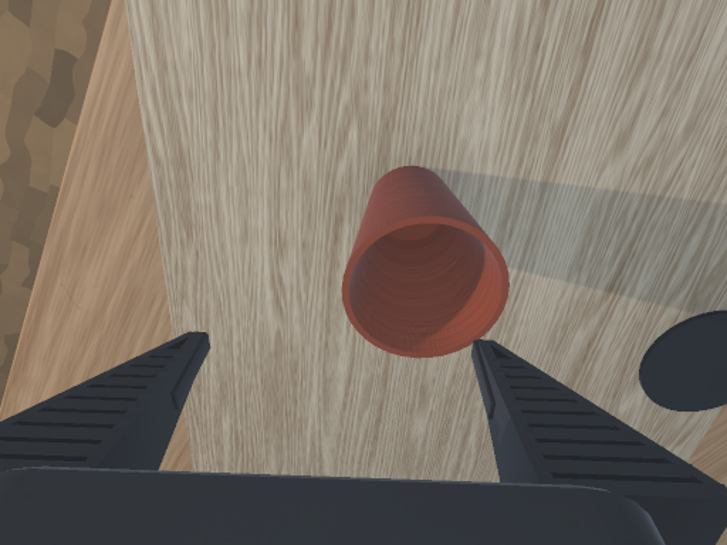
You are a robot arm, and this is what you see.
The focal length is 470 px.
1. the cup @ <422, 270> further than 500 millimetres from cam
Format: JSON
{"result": false}
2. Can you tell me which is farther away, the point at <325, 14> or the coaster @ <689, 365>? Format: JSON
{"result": "coaster @ <689, 365>"}
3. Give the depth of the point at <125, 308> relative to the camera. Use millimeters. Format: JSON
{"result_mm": 329}
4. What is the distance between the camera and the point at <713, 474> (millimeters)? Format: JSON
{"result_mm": 403}
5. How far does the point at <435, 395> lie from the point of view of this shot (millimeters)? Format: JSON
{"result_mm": 363}
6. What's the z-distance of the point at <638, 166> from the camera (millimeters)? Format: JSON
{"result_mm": 272}
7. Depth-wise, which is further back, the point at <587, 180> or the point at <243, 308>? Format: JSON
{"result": "point at <243, 308>"}
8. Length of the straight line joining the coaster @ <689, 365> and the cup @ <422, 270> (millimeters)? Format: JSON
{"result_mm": 225}
